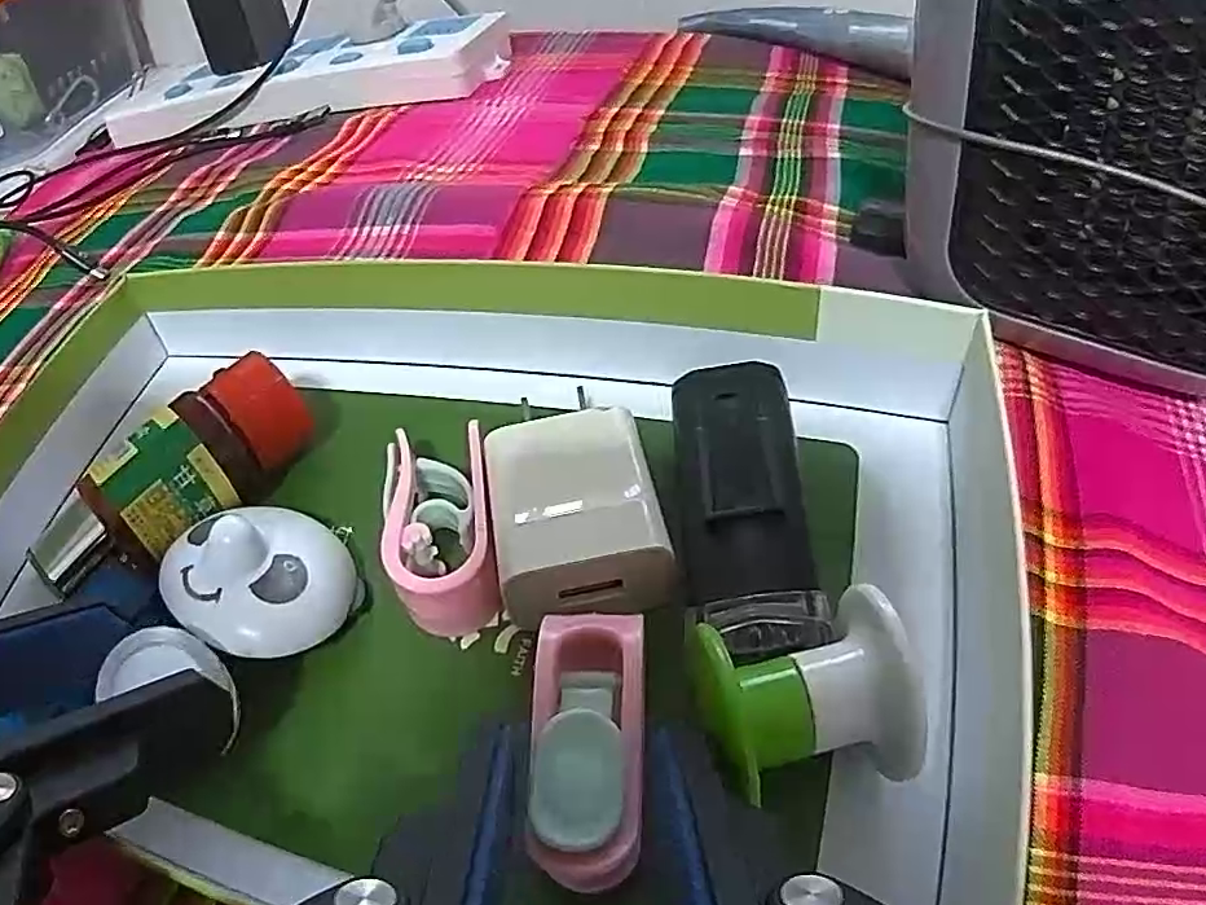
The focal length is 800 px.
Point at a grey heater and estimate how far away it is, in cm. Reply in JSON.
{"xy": [1096, 18], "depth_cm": 11.4}
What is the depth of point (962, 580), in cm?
14.8
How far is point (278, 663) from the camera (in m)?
0.160
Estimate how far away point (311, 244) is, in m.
0.266
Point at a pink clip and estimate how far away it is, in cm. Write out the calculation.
Pixel: (449, 602)
Edges: (380, 539), (489, 526)
Apparent size = √((489 − 380)² + (539 − 526)²) = 110 px
Real size ≈ 2.2 cm
Depth = focal length × real size ÷ apparent size = 800 × 2.2 ÷ 110 = 16.0 cm
